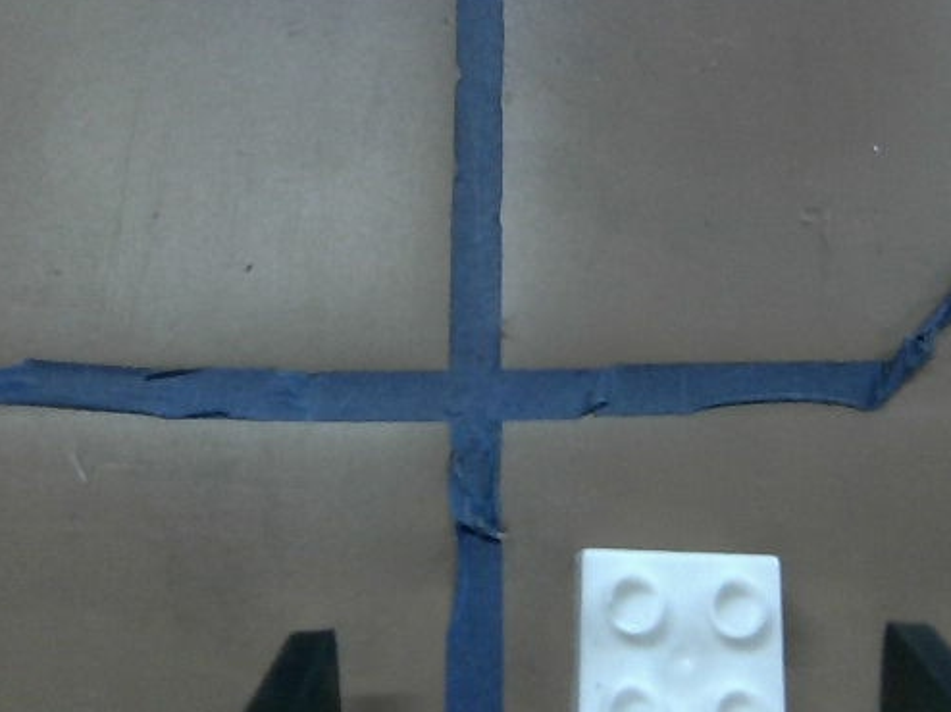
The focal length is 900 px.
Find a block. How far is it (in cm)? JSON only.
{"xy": [678, 626], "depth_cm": 14.3}
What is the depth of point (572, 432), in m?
0.170
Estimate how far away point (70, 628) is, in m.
0.160
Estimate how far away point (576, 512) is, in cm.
16.6
